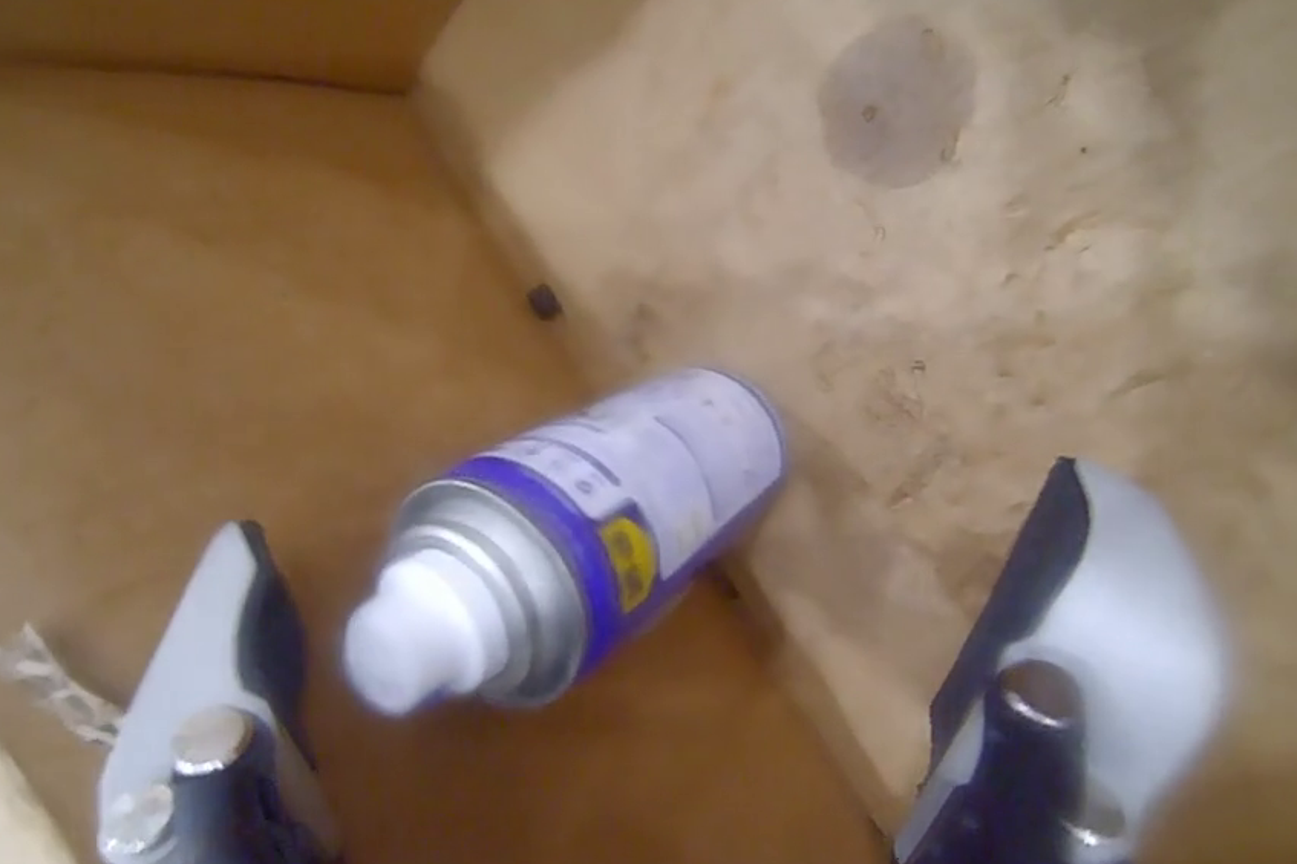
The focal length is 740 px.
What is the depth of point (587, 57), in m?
0.179
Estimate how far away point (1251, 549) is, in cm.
14.0
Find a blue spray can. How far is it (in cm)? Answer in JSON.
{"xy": [555, 544], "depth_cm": 11.5}
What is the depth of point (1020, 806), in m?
0.066
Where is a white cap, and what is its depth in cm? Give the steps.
Location: (432, 634)
Opposite edges: (343, 654), (497, 604)
Size in the image = √((497 - 343)² + (654 - 604)²) = 162 px
Physical size ≈ 2.5 cm
Distance = focal length × physical size / size in the image = 740 × 2.5 / 162 = 11.4 cm
